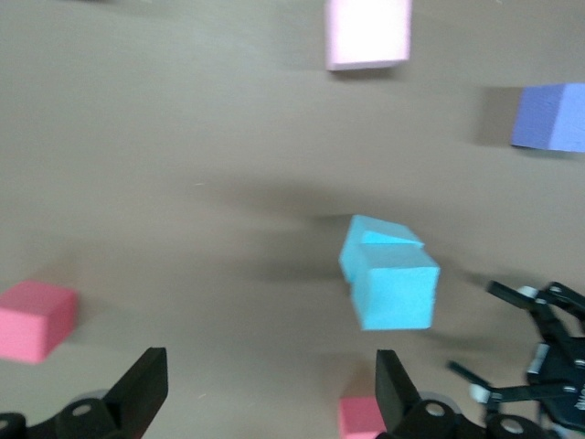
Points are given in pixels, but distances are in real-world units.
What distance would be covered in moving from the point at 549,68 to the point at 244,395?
52.5cm

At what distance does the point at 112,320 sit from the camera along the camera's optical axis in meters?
0.44

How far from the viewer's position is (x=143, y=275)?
0.42 metres

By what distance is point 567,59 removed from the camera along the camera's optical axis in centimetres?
35.6

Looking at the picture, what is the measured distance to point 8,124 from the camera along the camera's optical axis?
14.32 inches

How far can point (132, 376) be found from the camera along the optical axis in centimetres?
12.4

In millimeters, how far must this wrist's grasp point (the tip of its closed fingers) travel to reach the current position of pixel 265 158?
255

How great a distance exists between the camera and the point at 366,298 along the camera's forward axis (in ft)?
1.01

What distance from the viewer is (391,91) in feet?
1.19

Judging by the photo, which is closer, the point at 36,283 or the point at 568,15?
the point at 568,15

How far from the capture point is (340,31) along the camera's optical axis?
0.960ft

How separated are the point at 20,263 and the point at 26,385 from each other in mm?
178

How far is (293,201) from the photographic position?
0.40m

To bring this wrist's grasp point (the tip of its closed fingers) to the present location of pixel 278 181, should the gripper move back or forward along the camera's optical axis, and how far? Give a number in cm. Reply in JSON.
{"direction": "forward", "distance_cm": 22.5}

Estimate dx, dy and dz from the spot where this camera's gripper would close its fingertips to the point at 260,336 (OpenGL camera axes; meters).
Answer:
(-0.035, -0.081, -0.286)

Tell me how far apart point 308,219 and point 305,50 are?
175 millimetres

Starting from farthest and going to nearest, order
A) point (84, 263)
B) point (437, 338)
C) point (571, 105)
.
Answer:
point (437, 338) → point (84, 263) → point (571, 105)

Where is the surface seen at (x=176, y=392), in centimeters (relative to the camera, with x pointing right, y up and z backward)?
(-16.0, -22.8, -47.4)

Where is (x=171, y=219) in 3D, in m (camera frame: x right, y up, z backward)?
(-0.140, 0.004, -0.399)

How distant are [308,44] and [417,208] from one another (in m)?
0.21

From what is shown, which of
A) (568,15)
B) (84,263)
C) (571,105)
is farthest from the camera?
(84,263)

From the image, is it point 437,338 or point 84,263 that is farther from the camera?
point 437,338

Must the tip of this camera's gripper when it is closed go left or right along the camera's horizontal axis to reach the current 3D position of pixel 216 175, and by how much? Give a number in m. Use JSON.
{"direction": "left", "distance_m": 0.076}

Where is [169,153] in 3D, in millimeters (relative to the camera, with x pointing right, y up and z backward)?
(-134, 75, -377)

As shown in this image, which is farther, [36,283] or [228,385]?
[228,385]

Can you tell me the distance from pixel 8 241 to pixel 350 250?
1.274 ft

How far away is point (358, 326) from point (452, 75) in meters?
0.31
